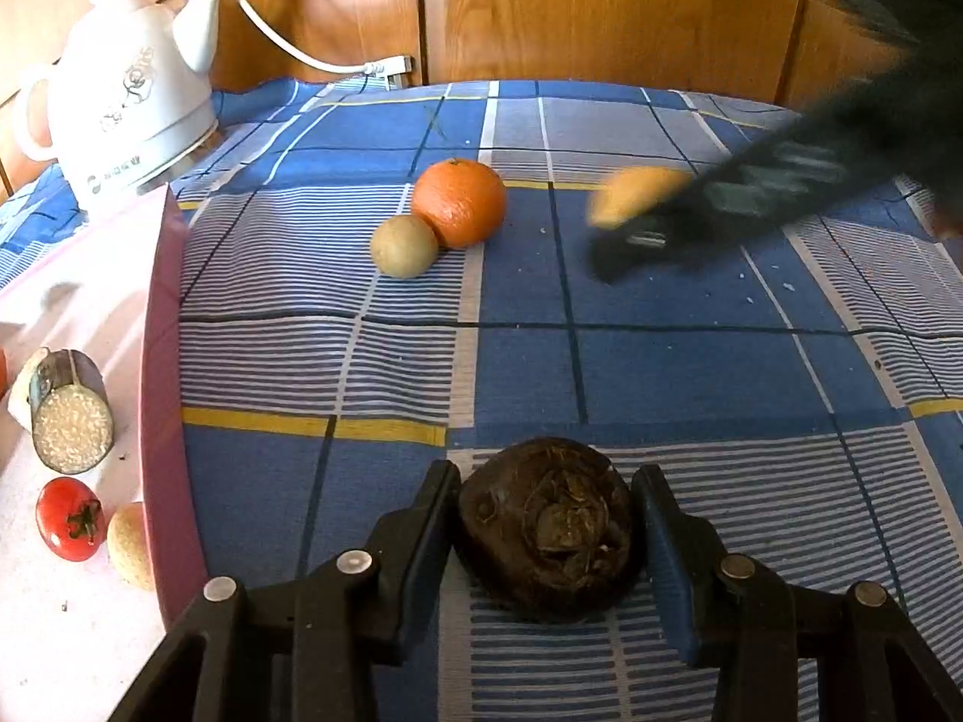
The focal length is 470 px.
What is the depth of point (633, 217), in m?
0.13
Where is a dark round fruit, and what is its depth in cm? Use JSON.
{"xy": [549, 527], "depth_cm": 9.5}
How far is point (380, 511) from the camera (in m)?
0.11
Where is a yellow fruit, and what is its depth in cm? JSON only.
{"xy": [402, 244], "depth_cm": 16.6}
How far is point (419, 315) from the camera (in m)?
0.17
